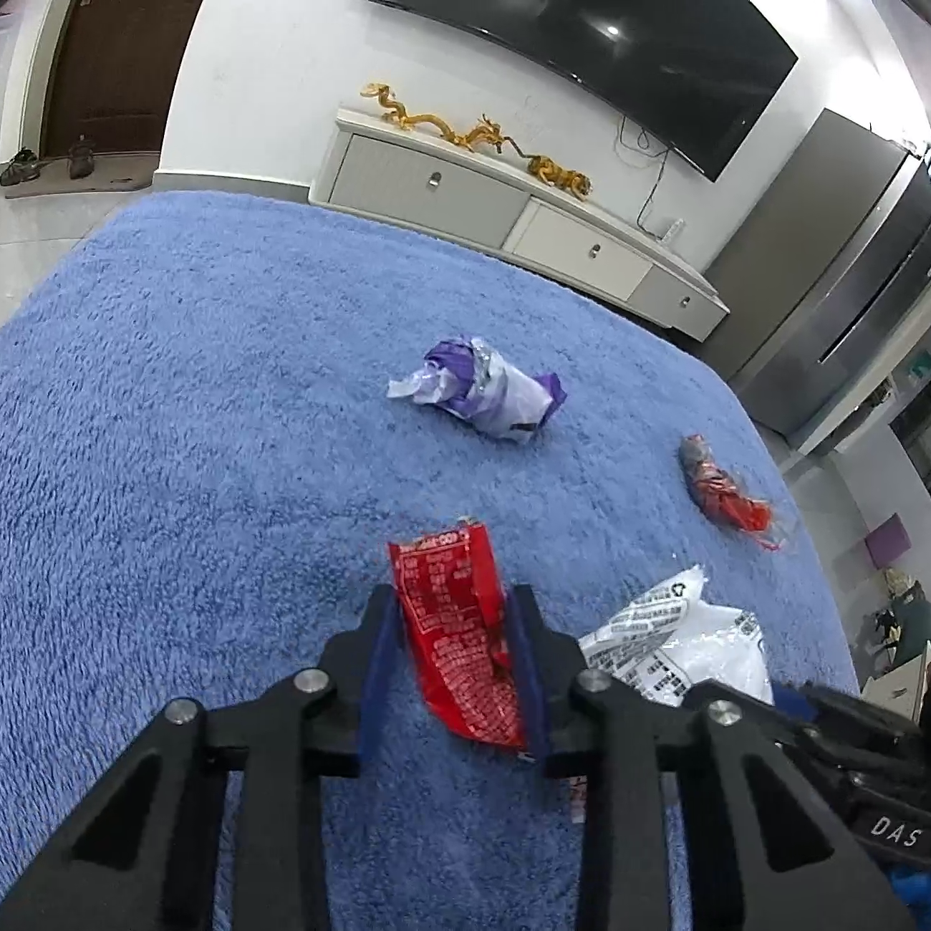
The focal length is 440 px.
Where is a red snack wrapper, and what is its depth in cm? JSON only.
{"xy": [460, 631], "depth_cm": 11.9}
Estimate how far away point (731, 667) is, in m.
0.133
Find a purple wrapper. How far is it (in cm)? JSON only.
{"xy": [480, 390], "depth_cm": 17.5}
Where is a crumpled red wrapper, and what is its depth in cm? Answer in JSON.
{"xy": [721, 493], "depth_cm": 22.5}
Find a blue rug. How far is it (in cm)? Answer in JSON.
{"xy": [172, 445], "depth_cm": 13.1}
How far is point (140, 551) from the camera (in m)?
0.107
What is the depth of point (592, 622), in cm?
16.0
